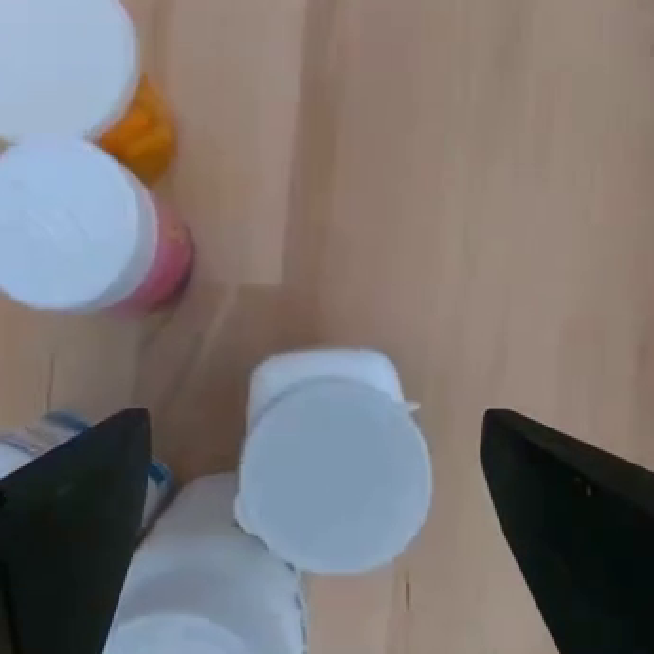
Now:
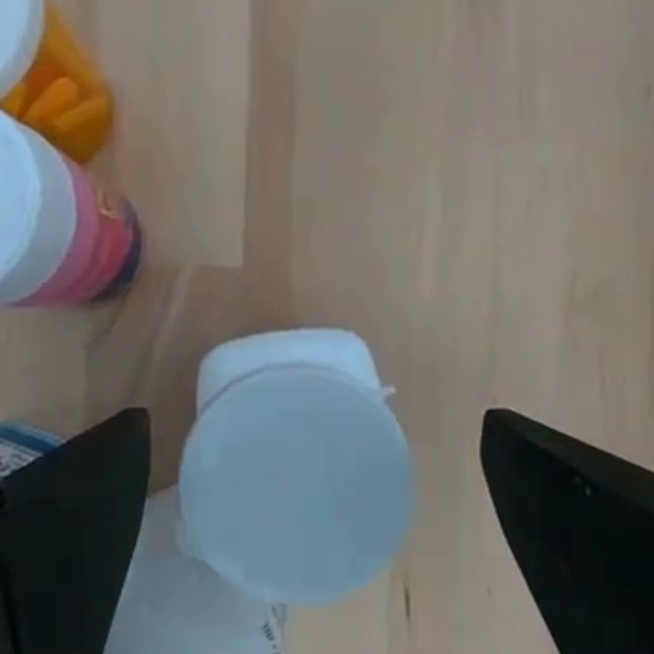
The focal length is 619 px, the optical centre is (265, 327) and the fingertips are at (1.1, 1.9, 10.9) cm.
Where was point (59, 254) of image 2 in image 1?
[141, 275]
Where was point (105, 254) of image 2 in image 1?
[170, 273]
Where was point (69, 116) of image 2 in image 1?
[139, 144]
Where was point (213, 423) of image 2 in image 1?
[266, 430]
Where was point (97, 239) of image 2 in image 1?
[167, 261]
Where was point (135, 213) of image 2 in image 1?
[191, 234]
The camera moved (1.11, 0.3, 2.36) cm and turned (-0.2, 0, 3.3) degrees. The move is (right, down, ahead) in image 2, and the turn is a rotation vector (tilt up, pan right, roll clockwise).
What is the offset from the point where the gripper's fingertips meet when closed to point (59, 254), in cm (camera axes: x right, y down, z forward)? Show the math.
In image 1: (141, 275)
Lens distortion: small
Without the rotation = (141, 275) rotated by (0.2, 0, -3.3) degrees = (138, 280)
Disparity in x = 138 - 59 = 79 px
Pixels from centre = 138 - 265 = -127 px
Depth = (focal length * move right - pixels from centre * move ahead) / disparity = (619 * 1.11 - (-127) * 2.36) / 79 = (687.09 - (-299.72)) / 79 = 986.81 / 79 = 12.5 cm
Right of the camera = (x - centre x) * depth / focal length = (59 - 265) * 12.5 / 619 = -4.2 cm
Down from the camera = (y - centre y) * depth / focal length = (254 - 327) * 12.5 / 619 = -1.5 cm
Offset = (right, down, depth) - fingertips = (-4.2, -1.5, 12.5) - (1.1, 1.9, 10.9) = (-5.3, -3.4, 1.6) cm
Would closing now pinch that exact spot? no
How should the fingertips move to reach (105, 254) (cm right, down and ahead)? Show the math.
In image 1: (170, 273)
Lens distortion: small
Without the rotation = (170, 273) rotated by (0.2, 0, -3.3) degrees = (167, 276)
Disparity in x = 167 - 105 = 62 px
Pixels from centre = 167 - 265 = -98 px
Depth = (focal length * move right - pixels from centre * move ahead) / disparity = (619 * 1.11 - (-98) * 2.36) / 62 = (687.09 - (-231.28)) / 62 = 918.37 / 62 = 14.8 cm
Right of the camera = (x - centre x) * depth / focal length = (105 - 265) * 14.8 / 619 = -3.8 cm
Down from the camera = (y - centre y) * depth / focal length = (254 - 327) * 14.8 / 619 = -1.7 cm
Offset = (right, down, depth) - fingertips = (-3.8, -1.7, 14.8) - (1.1, 1.9, 10.9) = (-4.9, -3.6, 3.9) cm
Would closing now pinch that exact spot? no
